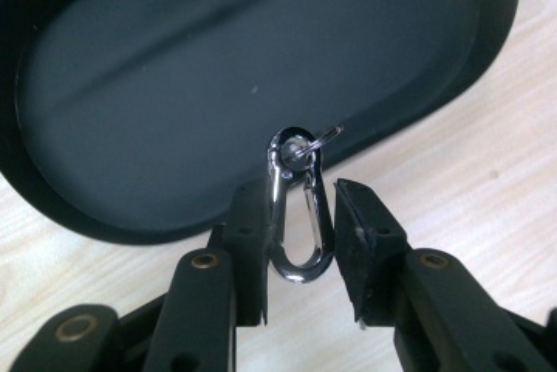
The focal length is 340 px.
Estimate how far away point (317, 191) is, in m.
0.11
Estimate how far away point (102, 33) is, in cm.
18.9
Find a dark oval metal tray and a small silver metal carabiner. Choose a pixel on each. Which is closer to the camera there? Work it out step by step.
Dark oval metal tray: at (138, 93), depth ≈ 19.5 cm
Small silver metal carabiner: at (293, 151), depth ≈ 10.9 cm
Compare the depths: 10.9 < 19.5
Answer: small silver metal carabiner
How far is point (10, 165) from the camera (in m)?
0.17
